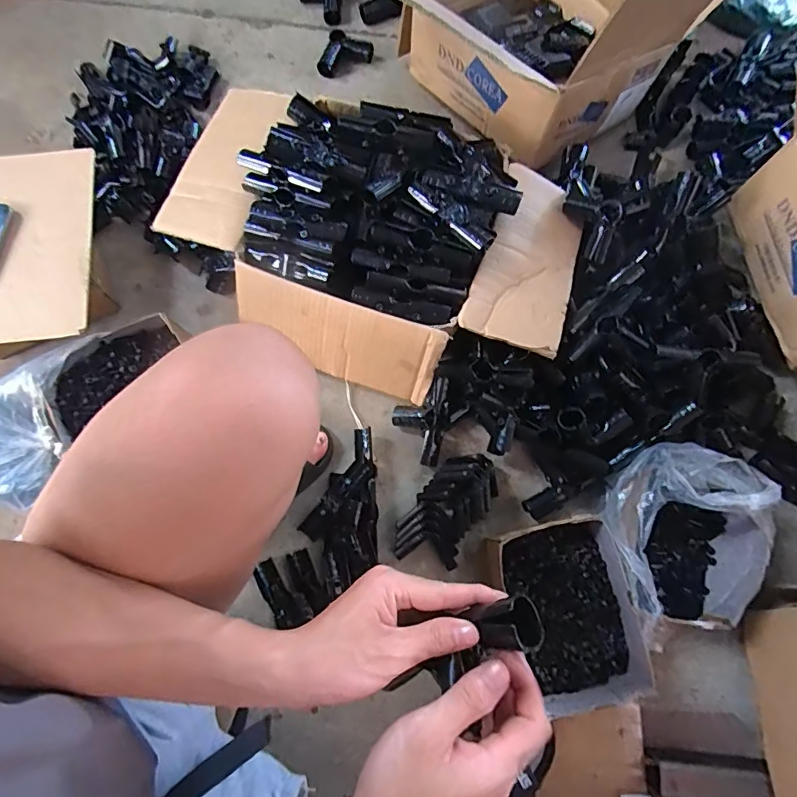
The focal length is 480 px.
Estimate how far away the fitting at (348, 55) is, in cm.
87.3
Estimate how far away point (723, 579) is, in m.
0.548
